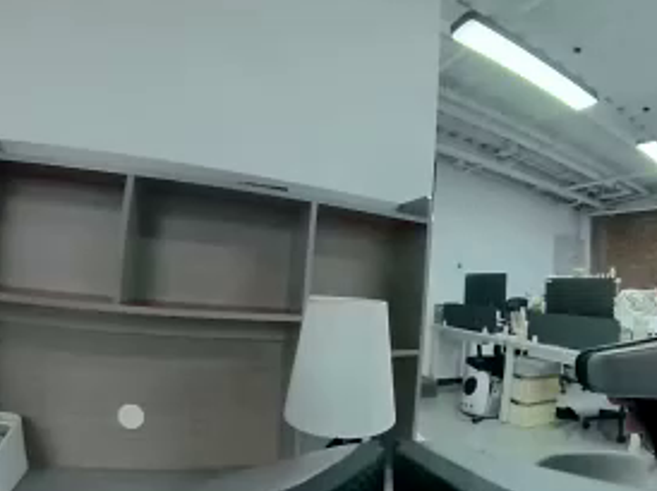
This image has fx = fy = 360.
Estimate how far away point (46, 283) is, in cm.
52.1
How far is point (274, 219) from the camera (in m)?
0.747
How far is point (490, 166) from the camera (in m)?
5.029
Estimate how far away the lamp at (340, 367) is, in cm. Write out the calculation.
Actual span: about 13.2 cm
Opposite edges: (293, 367), (392, 367)
Apparent span = 392 - 293 = 99 px
Depth = focal length * actual span / apparent span = 360 * 13.2 / 99 = 48.0 cm
